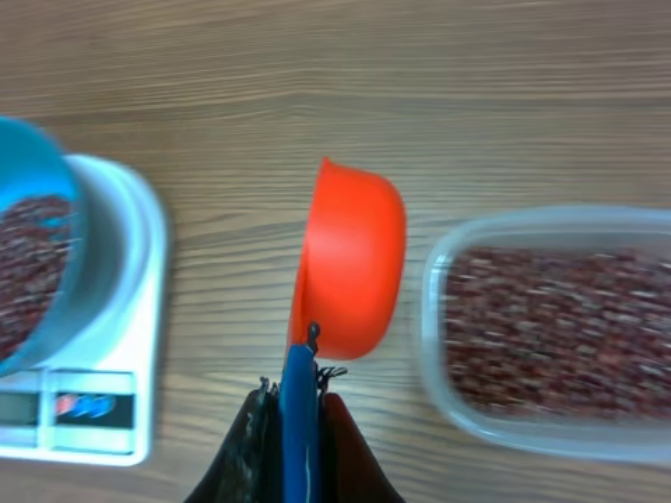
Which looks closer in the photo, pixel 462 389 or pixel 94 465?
pixel 462 389

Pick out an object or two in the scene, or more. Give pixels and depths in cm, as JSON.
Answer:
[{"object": "tub", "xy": [565, 221], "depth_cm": 24.3}, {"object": "scale", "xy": [125, 266], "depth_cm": 30.3}, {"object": "orange-red cup", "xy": [352, 259], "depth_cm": 12.7}]

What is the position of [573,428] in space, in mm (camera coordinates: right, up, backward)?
(122, -91, -239)

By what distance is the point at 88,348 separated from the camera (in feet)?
1.01

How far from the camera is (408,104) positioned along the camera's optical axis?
347mm

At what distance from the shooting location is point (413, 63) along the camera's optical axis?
355mm

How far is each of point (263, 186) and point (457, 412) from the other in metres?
0.21

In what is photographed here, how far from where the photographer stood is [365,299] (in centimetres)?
12.8

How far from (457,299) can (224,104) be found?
244 millimetres

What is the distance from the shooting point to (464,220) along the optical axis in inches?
12.61

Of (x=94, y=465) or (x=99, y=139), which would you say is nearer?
(x=94, y=465)

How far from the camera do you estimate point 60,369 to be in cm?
30.9

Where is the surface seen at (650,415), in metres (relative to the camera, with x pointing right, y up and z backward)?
(0.162, -0.085, -0.242)

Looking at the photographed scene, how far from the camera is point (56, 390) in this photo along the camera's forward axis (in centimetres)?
30.8

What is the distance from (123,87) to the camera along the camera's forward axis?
388 millimetres

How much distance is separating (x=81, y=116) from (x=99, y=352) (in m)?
0.21

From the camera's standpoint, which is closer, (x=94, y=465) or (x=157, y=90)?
(x=94, y=465)

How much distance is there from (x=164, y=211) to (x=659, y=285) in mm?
331
